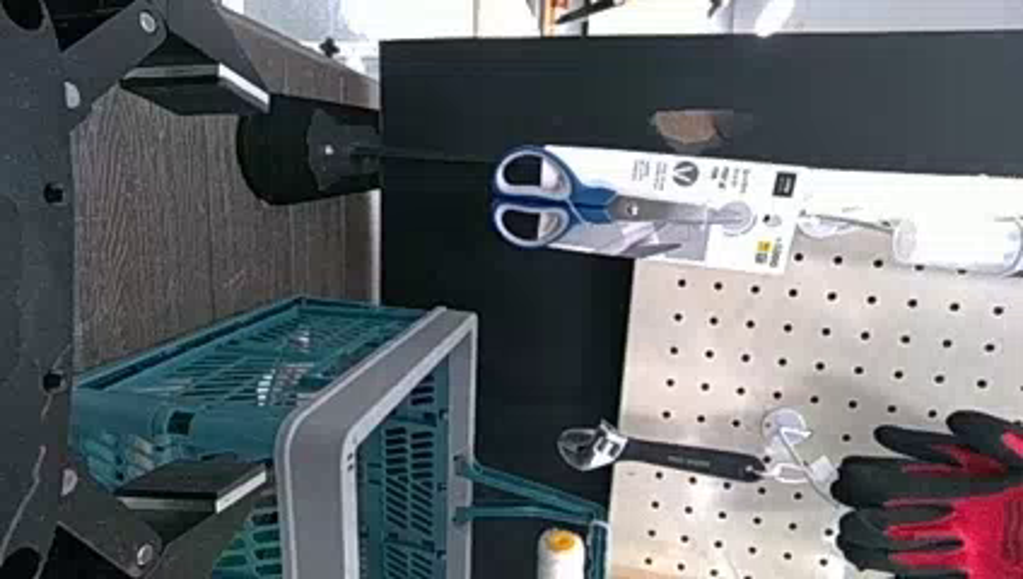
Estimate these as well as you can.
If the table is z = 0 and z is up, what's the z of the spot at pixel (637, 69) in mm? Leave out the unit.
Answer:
265
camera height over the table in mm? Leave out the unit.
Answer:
248
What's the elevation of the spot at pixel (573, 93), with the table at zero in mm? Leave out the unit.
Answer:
208
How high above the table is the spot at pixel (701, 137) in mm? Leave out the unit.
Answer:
325
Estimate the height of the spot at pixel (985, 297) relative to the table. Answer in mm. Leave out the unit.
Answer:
535
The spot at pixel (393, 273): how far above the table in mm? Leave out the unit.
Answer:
24
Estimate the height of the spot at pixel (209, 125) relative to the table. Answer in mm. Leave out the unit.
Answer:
0
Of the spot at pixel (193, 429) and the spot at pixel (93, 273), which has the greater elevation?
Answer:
spot at pixel (193, 429)
